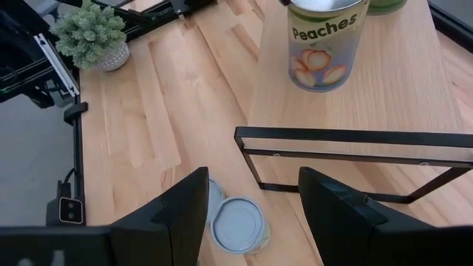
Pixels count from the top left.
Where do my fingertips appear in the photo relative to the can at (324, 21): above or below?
Below.
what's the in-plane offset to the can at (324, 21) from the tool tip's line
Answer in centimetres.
5.9cm right, 7.4cm up.
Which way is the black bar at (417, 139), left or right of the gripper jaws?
Right.
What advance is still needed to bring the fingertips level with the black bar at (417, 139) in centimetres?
Approximately 7.5cm.
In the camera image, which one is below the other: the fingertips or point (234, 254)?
Point (234, 254).
